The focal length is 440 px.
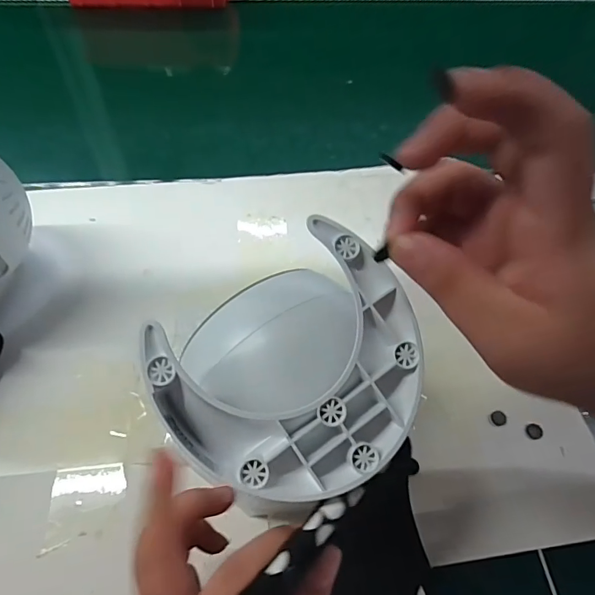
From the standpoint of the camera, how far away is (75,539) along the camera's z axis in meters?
0.266

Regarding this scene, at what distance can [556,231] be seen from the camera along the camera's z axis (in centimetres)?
13.2

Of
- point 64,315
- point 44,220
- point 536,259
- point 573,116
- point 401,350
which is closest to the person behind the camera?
point 573,116

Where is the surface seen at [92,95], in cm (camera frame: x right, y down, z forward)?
(-38.5, -38.0, 82.3)

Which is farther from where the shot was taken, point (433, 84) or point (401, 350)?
point (433, 84)

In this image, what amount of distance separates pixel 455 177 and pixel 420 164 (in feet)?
0.082

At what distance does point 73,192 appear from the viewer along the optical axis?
1.350 feet

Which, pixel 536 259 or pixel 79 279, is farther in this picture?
pixel 79 279

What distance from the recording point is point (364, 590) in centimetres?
23.8

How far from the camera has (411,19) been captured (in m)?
0.885

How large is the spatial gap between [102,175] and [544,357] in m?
1.015

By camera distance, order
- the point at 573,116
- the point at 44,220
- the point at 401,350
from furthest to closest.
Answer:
the point at 44,220 > the point at 401,350 > the point at 573,116

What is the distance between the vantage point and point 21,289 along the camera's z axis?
0.347 m

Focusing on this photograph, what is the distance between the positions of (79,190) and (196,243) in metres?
0.123

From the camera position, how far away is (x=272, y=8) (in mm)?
915

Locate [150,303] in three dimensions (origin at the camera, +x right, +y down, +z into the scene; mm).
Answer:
(-125, 5, 372)

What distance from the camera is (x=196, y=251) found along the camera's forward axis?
40.3cm

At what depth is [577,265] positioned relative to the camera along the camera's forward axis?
134 millimetres

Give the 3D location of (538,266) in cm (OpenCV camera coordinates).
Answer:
(7.6, -1.0, 13.8)

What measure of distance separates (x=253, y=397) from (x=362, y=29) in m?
0.973

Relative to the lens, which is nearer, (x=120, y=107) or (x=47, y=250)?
(x=47, y=250)

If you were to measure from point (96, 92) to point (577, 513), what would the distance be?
93.6 centimetres

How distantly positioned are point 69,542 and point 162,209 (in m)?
0.281
